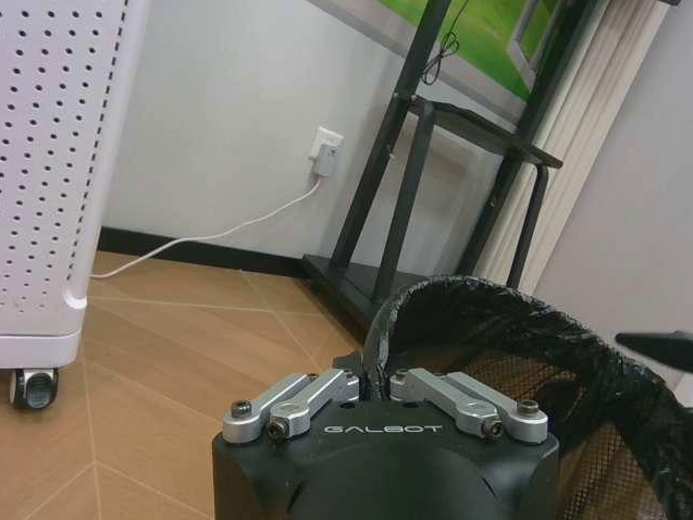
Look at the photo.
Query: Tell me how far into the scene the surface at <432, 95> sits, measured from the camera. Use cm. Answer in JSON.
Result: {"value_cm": 129.3}
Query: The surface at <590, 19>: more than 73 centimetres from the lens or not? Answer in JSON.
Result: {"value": true}
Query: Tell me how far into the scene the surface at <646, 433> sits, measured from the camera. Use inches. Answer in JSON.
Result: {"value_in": 9.7}
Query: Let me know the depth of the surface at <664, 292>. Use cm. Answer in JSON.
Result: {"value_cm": 143.7}
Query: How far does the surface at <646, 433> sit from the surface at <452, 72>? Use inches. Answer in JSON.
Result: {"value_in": 49.3}
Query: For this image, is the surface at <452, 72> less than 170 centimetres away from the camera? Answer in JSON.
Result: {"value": true}
